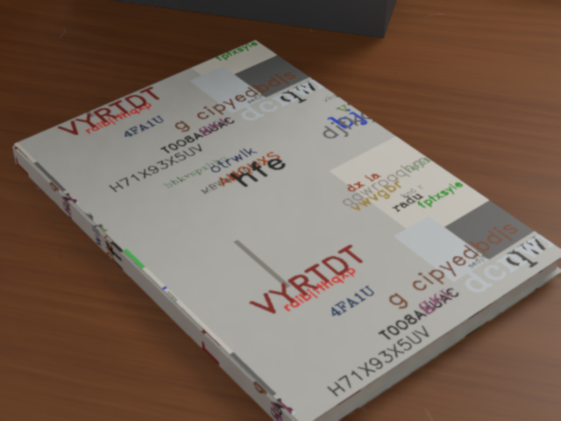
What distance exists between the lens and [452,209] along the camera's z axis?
0.466 metres

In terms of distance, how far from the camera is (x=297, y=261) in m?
0.441

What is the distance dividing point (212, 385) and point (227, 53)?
206 millimetres

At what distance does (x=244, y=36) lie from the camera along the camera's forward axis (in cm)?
58.7

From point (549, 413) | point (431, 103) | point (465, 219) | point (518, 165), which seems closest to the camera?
point (549, 413)

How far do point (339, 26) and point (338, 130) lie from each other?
101mm

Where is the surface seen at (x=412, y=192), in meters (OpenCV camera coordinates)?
(0.056, -0.008, 0.474)

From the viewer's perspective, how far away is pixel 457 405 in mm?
401

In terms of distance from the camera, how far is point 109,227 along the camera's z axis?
456mm

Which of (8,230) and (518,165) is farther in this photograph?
(518,165)

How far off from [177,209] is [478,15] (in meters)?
0.231

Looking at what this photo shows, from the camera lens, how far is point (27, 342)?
1.387 feet

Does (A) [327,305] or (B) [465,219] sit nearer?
(A) [327,305]

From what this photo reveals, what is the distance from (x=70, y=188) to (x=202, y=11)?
0.168 metres

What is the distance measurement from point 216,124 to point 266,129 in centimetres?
2.3

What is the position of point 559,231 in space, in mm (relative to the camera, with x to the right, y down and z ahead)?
(119, 9, 472)

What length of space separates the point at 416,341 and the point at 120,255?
0.411ft

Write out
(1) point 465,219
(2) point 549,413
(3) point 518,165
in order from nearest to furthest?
(2) point 549,413
(1) point 465,219
(3) point 518,165

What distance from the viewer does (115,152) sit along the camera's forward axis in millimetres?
494

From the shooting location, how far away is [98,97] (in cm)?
54.4

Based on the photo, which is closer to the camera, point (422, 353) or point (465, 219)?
point (422, 353)

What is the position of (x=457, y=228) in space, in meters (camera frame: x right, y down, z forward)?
(0.073, 0.007, 0.457)

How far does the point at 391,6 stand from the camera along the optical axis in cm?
59.3
